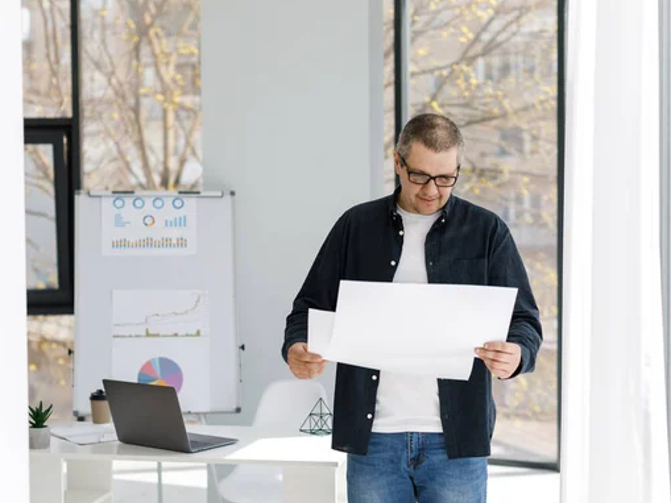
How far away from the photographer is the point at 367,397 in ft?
7.36

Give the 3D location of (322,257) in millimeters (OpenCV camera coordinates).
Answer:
(-36, 16, 2443)

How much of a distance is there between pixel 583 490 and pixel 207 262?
2.74 m

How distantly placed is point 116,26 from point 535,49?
2453 mm

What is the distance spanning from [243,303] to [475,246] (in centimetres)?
259

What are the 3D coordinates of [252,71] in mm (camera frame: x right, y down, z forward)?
(-435, -943, 4735)

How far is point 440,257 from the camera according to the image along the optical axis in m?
2.29

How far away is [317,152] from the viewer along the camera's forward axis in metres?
4.71

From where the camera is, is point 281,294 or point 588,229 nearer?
point 588,229

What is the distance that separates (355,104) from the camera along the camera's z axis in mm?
4696

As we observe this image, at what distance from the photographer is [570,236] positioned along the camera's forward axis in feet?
6.69

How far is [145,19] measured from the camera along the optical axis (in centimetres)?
535

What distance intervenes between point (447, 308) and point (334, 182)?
8.73ft

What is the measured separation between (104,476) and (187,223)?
1338 mm

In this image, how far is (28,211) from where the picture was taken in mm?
5328

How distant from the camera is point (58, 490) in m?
3.11

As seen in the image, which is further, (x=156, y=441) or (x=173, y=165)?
(x=173, y=165)

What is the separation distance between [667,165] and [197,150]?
356 cm

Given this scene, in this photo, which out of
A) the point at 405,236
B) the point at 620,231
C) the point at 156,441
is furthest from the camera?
the point at 156,441

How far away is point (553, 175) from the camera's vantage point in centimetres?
517

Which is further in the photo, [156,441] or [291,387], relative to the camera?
[291,387]

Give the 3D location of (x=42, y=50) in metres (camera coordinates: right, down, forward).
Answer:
(-1.75, -1.20, 5.38)

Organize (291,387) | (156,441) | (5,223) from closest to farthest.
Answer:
(5,223), (156,441), (291,387)
